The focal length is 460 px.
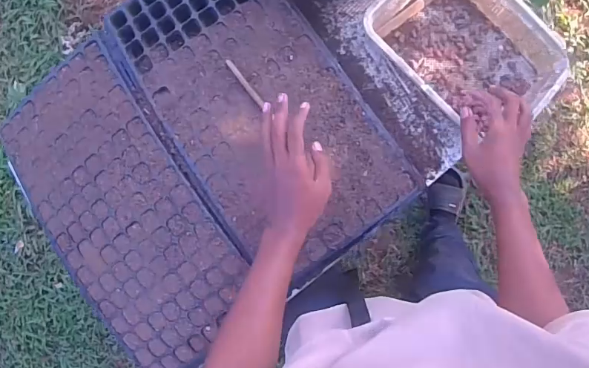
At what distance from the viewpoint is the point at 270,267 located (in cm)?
50.6

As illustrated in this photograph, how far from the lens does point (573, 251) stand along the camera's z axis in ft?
4.580

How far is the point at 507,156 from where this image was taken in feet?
1.685

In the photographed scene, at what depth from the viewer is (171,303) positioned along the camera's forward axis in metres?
0.674

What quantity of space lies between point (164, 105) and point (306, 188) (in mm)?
280

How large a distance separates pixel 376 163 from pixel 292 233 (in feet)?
0.619

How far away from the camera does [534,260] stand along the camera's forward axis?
0.443m

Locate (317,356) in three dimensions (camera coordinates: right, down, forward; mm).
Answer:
(16, 163, 409)

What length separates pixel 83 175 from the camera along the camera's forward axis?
0.682 meters

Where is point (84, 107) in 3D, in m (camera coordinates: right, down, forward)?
(-0.348, -0.115, 0.682)

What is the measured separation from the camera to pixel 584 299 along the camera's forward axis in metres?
1.405

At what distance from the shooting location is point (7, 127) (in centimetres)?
69.9

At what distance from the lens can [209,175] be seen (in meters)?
0.670

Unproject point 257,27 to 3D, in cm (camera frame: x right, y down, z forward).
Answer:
(-6.1, -23.4, 66.3)
